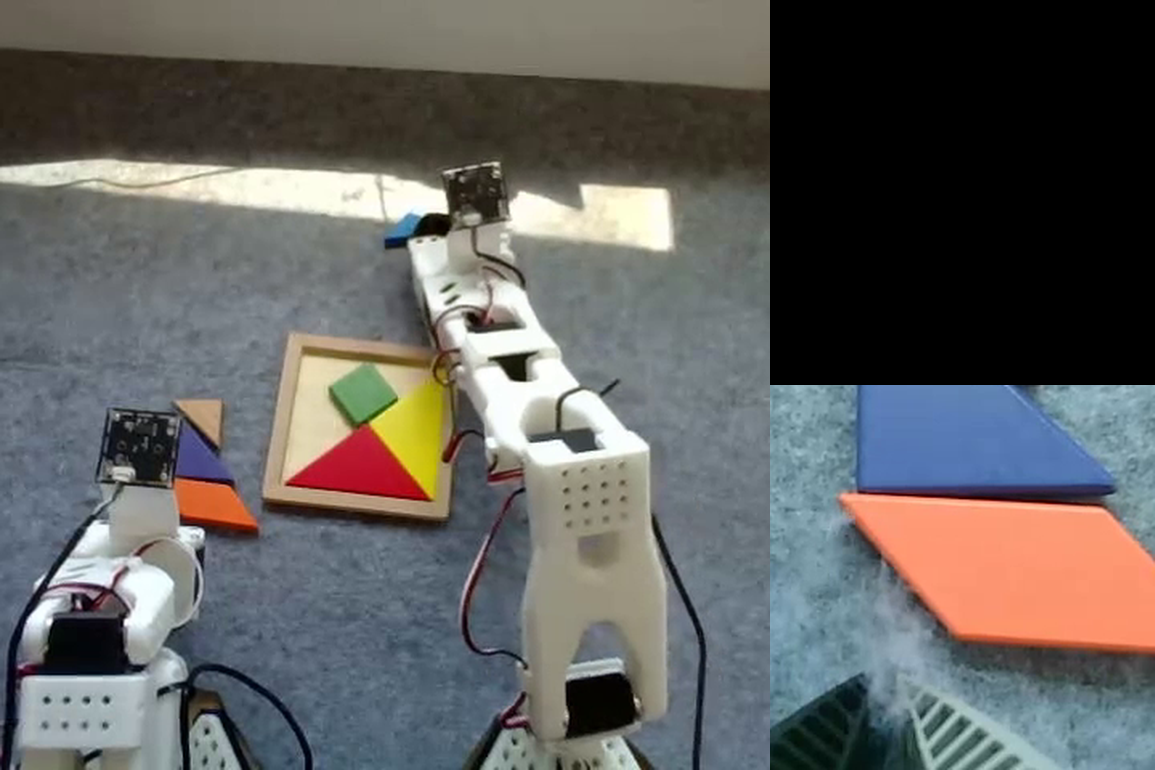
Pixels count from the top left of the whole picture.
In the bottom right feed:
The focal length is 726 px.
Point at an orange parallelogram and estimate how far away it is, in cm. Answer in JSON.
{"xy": [1038, 576], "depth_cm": 12.5}
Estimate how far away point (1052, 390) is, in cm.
13.9
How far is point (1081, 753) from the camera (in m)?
0.13
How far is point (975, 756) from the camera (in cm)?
10.5
